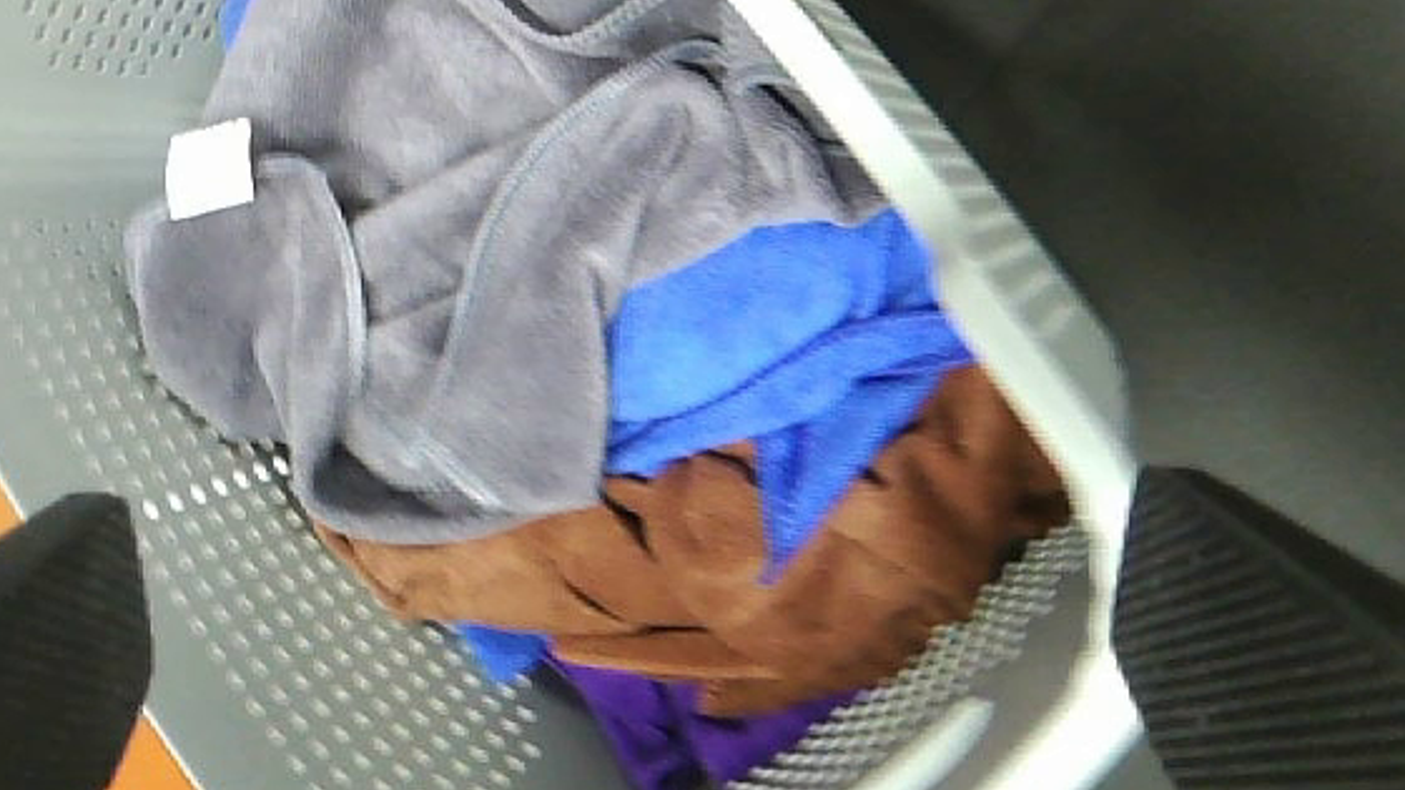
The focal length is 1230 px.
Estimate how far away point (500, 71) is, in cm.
41.4
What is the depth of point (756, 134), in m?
0.369
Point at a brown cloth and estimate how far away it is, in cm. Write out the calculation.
Position in the image: (641, 585)
Edges: (679, 461), (741, 712)
Apparent size = √((741 − 679)² + (712 − 461)²) = 259 px
True size ≈ 7.9 cm
Distance from the camera = focal length × true size ÷ apparent size = 1230 × 7.9 ÷ 259 = 37.5 cm
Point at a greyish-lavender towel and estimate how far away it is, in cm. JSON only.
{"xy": [508, 111], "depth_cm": 41.7}
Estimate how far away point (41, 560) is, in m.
0.101
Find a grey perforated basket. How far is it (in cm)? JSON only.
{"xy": [16, 91], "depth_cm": 46.7}
